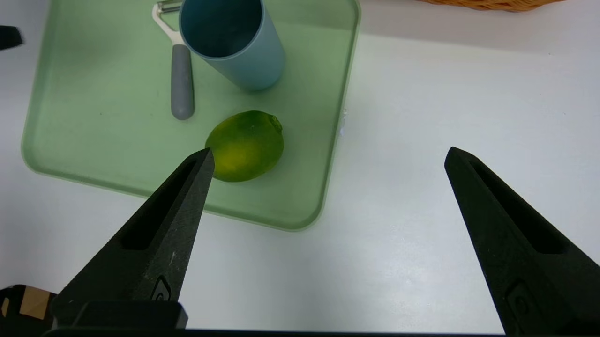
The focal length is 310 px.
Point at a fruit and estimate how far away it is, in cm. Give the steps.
Pixel: (244, 142)
Edges: (237, 114), (254, 178)
Span in pixels = sqrt((254 - 237)**2 + (178 - 114)**2) = 66 px
Real span ~ 6.4 cm
Depth = focal length * real span / span in pixels = 310 * 6.4 / 66 = 30.1 cm
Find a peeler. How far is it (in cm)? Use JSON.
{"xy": [182, 84], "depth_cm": 33.8}
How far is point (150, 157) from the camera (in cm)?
36.0
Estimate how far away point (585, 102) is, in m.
0.301
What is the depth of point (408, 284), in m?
0.315
